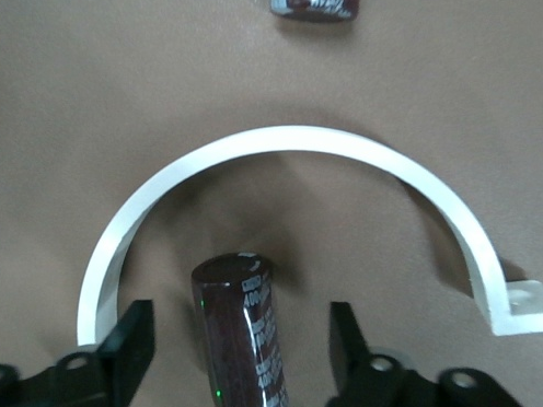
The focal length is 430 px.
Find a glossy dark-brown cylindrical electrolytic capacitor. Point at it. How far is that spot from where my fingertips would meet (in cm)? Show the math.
Where the fingertips would meet: at (240, 334), depth ≈ 16.4 cm
Glossy dark-brown cylindrical electrolytic capacitor: at (231, 283), depth ≈ 15.2 cm
Ahead = object depth - fingertip depth = 15.2 - 16.4 = -1.2 cm
Right of the fingertips ≈ -0.2 cm
Down from the fingertips ≈ -2.3 cm
Total distance = √(ahead² + right² + down²) = √((-1.2)² + (-0.2)² + (-2.3)²) = 2.6 cm
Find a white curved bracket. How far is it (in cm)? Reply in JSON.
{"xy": [520, 306], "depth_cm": 15.5}
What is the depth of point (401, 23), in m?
0.155
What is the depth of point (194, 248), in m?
0.175
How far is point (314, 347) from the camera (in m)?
0.181
